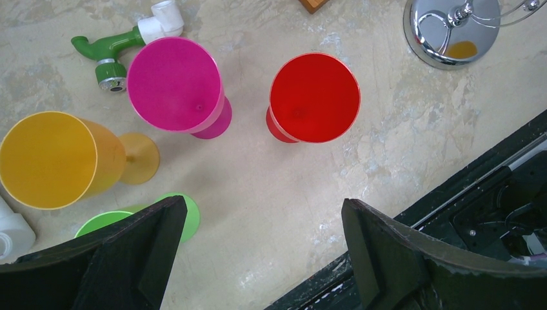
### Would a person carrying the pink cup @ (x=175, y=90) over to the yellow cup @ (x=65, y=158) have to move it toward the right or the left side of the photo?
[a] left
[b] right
[a]

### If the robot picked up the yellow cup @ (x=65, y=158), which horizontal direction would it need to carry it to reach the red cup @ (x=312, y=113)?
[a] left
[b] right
[b]

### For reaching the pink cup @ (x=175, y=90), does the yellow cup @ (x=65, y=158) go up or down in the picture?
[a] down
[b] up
[b]

